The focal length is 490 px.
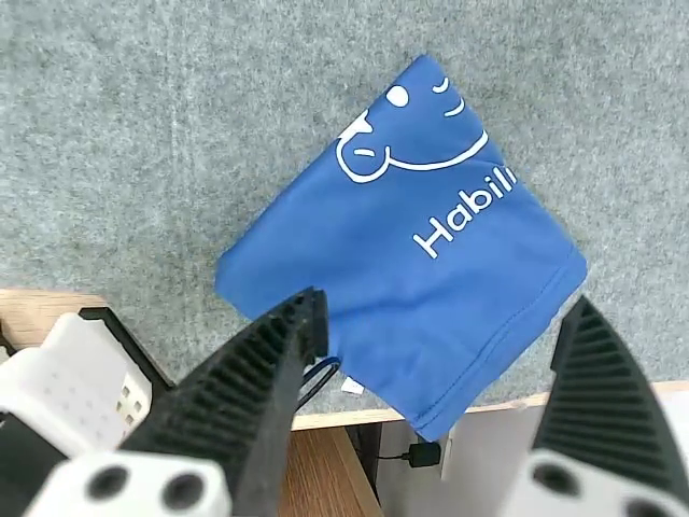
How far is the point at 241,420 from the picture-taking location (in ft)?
0.294

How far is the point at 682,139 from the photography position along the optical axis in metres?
0.319

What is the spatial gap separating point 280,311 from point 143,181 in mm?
154

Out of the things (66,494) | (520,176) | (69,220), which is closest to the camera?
(66,494)

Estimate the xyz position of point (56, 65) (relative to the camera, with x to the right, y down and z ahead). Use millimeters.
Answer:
(-127, -84, 220)

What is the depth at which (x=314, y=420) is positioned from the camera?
1.025 ft

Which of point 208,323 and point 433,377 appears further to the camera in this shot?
point 433,377

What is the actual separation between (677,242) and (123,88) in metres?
0.364

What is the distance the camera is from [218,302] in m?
0.269

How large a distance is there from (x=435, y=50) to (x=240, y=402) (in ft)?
0.745

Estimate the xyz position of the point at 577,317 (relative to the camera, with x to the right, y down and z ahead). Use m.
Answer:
(0.056, 0.015, 0.115)

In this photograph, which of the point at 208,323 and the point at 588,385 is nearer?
the point at 588,385

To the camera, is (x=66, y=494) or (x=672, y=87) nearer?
(x=66, y=494)

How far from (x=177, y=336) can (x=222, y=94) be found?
0.130 metres

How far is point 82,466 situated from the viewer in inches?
2.96

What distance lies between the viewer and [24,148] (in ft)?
0.741

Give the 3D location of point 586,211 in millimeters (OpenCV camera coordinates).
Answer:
(159, -26, 315)

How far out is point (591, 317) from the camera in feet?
0.374

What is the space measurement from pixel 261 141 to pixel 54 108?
9.5 centimetres

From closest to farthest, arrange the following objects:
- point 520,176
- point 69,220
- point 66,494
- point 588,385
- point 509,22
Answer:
point 66,494
point 588,385
point 69,220
point 509,22
point 520,176

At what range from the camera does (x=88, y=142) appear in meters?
0.232

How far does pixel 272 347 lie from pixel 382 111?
0.549 ft

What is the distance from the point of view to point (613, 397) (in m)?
0.091
